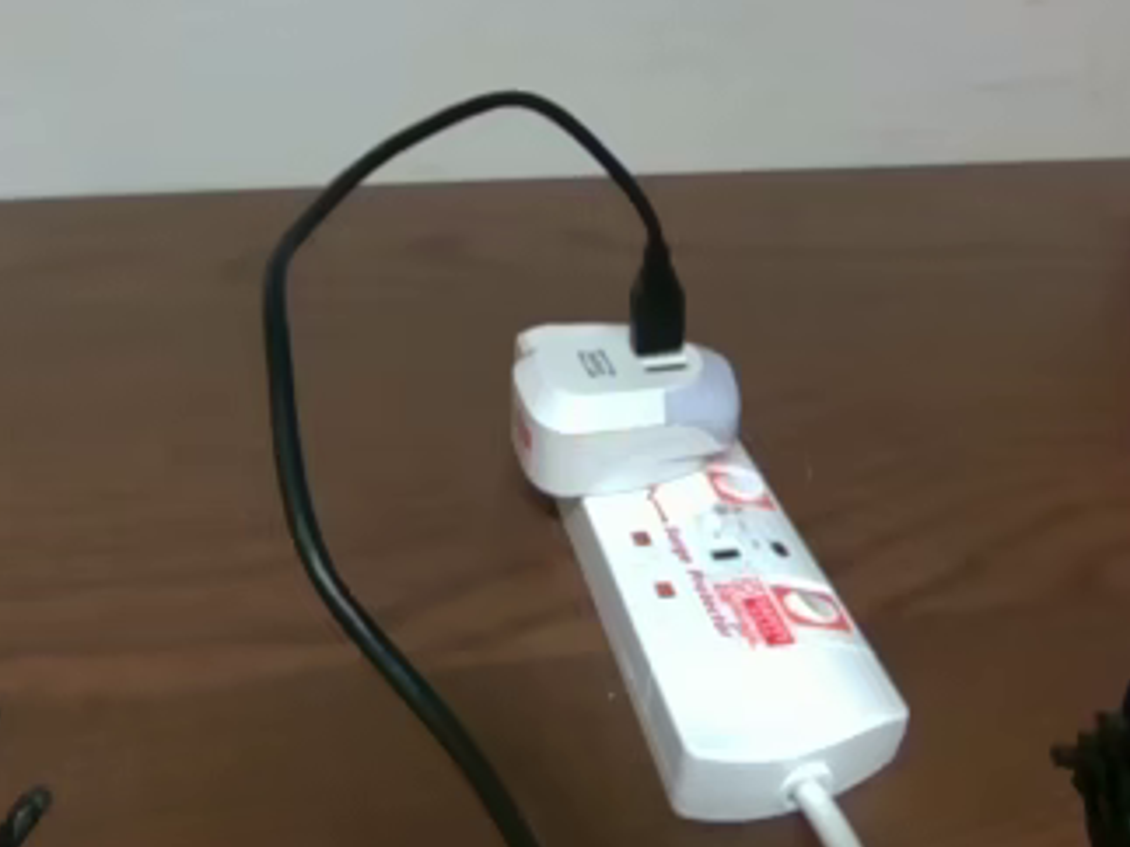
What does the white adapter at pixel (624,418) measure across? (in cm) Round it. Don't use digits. seven centimetres
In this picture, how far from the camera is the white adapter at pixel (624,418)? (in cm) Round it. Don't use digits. thirty-five centimetres
